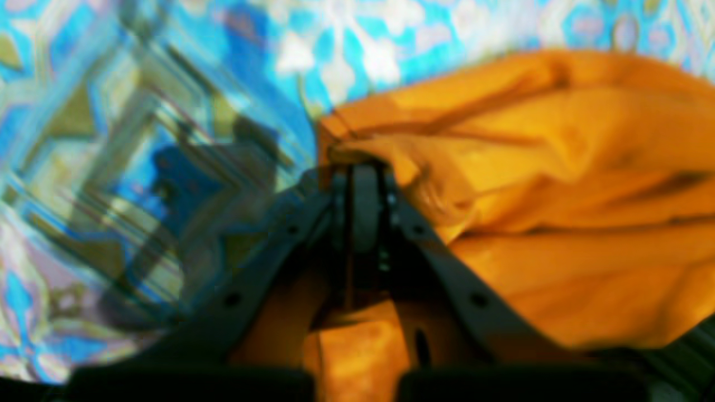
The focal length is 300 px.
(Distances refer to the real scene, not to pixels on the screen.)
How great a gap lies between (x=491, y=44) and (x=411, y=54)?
0.109ft

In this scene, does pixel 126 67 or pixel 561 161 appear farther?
pixel 561 161

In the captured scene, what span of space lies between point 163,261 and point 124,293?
22 millimetres

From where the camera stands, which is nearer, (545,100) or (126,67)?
(126,67)

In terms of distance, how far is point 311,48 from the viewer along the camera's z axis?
0.348ft

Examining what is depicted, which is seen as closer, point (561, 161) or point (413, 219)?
point (413, 219)

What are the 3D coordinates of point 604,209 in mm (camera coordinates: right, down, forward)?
(119, 3, 149)

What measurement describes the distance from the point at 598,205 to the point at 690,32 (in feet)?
0.28

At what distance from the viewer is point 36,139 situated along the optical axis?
10.0 centimetres

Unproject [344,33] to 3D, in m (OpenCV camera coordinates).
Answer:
(-0.006, -0.060, 0.107)

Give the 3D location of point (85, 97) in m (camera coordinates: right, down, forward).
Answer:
(-0.092, -0.035, 0.099)

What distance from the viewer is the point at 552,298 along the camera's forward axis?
163mm

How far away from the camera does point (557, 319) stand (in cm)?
16.5

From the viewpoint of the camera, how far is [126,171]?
0.11 metres

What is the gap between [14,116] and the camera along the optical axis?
0.10 metres

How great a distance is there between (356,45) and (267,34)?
0.03 m

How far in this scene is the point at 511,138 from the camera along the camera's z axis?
4.94 inches

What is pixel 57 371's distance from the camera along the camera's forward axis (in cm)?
12.9

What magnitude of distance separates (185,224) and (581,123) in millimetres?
166

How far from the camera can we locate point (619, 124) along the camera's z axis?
0.13 m

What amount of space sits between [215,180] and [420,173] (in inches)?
3.08
